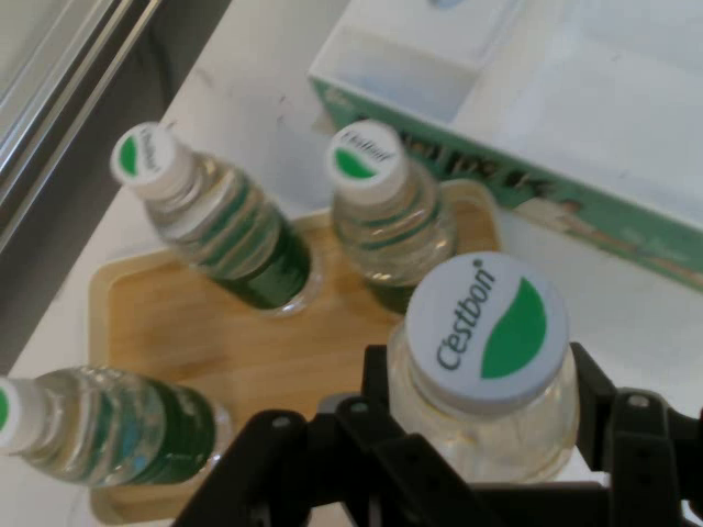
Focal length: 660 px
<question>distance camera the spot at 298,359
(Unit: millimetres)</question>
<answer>It's roughly 451 millimetres from the lens.</answer>
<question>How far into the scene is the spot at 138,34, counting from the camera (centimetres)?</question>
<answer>Roughly 67.1 centimetres from the viewpoint.</answer>
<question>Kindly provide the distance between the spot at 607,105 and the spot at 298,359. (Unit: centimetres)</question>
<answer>About 27.1 centimetres.</answer>
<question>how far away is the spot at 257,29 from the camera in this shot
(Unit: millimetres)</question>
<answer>About 556 millimetres.</answer>
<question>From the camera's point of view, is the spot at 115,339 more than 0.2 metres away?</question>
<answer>Yes</answer>
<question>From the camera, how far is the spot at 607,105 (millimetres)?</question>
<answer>I'd say 452 millimetres.</answer>
